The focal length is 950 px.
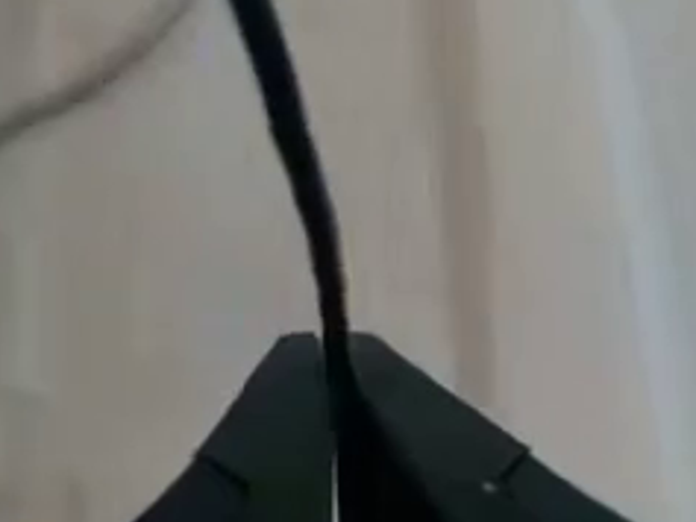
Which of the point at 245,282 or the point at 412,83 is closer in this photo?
the point at 245,282

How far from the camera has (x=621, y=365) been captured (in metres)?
0.221

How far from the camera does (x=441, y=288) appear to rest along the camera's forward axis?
218 mm

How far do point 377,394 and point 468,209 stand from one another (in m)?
0.141

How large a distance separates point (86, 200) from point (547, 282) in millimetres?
106

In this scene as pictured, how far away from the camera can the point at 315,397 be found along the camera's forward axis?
88mm

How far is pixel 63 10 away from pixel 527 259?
12.5 centimetres

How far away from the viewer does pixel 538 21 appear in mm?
249

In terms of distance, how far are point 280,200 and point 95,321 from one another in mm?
50

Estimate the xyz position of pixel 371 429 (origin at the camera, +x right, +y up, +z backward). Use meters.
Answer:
(0.002, -0.015, -0.088)

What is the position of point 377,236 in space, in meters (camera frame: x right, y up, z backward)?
(0.006, 0.006, -0.219)

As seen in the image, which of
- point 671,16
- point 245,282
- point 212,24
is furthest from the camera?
point 671,16

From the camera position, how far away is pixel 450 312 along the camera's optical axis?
216 millimetres

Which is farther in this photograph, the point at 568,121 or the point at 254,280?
the point at 568,121

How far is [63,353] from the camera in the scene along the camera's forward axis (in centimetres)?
19.4

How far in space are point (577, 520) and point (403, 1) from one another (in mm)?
195

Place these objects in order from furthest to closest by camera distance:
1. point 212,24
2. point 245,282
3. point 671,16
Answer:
point 671,16 → point 212,24 → point 245,282

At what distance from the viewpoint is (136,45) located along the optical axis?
22.3 cm

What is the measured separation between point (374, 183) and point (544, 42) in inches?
2.46

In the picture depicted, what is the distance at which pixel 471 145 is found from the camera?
0.232m

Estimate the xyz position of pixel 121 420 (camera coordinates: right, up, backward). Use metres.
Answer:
(-0.047, -0.033, -0.192)

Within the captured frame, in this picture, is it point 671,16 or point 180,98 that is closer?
point 180,98

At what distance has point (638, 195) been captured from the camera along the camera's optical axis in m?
0.237
